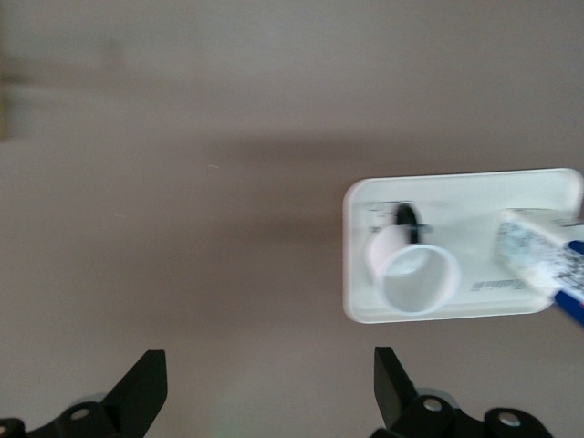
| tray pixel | (474, 211) |
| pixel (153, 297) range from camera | 0.51 meters |
